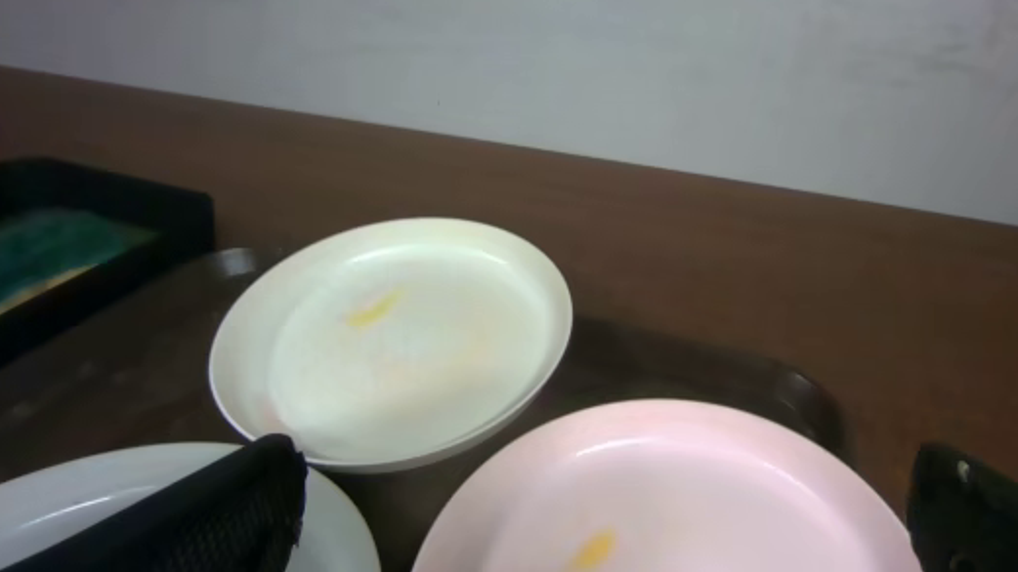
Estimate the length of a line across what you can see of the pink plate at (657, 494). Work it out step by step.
Real size ≈ 17.2 cm
Edges: (456, 495), (874, 495)
Apparent size = 874 − 456 = 418 px
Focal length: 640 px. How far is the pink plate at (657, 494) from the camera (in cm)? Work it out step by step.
Depth = focal length × real size / apparent size = 640 × 17.2 / 418 = 26.3 cm
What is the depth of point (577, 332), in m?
0.397
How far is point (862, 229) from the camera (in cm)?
55.0
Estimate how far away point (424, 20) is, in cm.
63.1
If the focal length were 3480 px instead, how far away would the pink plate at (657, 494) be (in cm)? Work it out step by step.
Depth = focal length × real size / apparent size = 3480 × 17.2 / 418 = 143.2 cm
